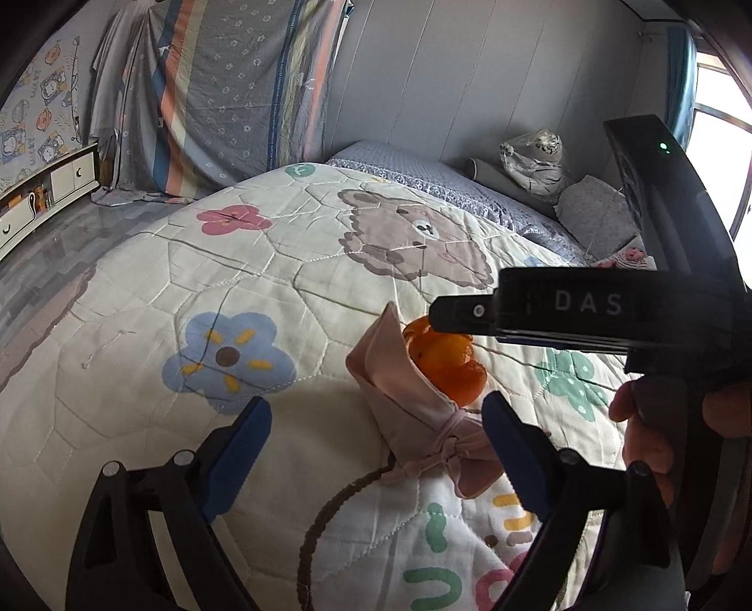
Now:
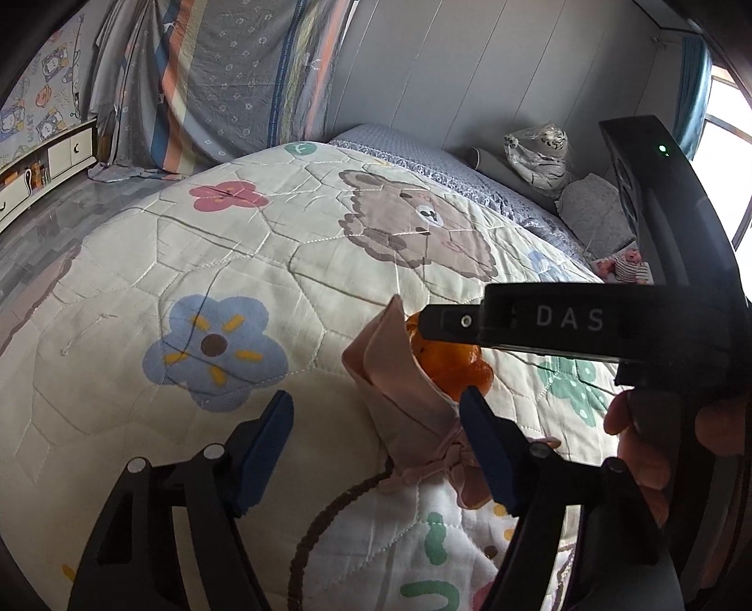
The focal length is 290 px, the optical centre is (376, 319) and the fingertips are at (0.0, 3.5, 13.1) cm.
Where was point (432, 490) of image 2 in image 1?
[431, 482]
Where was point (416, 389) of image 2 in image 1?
[414, 389]
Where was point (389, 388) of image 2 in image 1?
[389, 389]
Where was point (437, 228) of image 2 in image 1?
[434, 241]
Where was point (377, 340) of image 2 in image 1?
[376, 345]
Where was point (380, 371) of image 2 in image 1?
[381, 374]
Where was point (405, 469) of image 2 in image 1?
[406, 463]
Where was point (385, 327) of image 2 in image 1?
[382, 333]
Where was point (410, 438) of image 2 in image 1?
[410, 434]
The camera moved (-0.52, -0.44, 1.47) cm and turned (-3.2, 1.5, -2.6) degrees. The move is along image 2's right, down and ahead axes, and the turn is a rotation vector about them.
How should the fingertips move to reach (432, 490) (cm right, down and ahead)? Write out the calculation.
Same point in image 1: (431, 482)
Lens distortion: too large to triangulate
Depth ≈ 11.6 cm
Right of the camera ≈ 2.6 cm
Down from the camera ≈ 7.9 cm
Offset = (right, down, depth) - fingertips = (2.6, 7.9, 11.6) - (0.0, 3.5, 13.1) = (2.6, 4.4, -1.5) cm
Between the fingers? no
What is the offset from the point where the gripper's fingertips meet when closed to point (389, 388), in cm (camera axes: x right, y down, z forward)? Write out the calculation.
Same point in image 1: (389, 389)
Lens distortion: small
Corrected for the turn = (389, 389) rotated by (3.2, -1.5, 2.6) degrees = (379, 372)
Shift in y = 372 - 388 = -16 px
Pixels from centre = 372 - 319 = 53 px
Depth = (focal length * move down - pixels from centre * move ahead) / shift = (290 * (-0.44) - 53 * 1.47) / (-16) = (-127.6 - 77.91) / (-16) = -205.51 / (-16) = 12.8 cm
Right of the camera = (x - centre x) * depth / focal length = (389 - 376) * 12.8 / 290 = 0.6 cm
Down from the camera = (y - centre y) * depth / focal length = (388 - 319) * 12.8 / 290 = 3.0 cm
Offset = (right, down, depth) - fingertips = (0.6, 3.0, 12.8) - (0.0, 3.5, 13.1) = (0.6, -0.5, -0.3) cm
Between the fingers? yes
